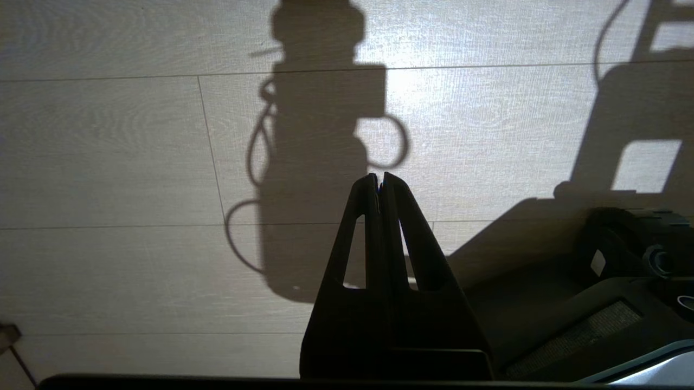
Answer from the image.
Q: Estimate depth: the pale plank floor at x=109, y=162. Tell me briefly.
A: Roughly 17.9 in from the viewpoint.
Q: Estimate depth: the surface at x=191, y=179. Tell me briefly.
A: Roughly 18.1 in from the viewpoint.
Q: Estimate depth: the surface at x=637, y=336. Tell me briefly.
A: Roughly 10.0 in from the viewpoint.
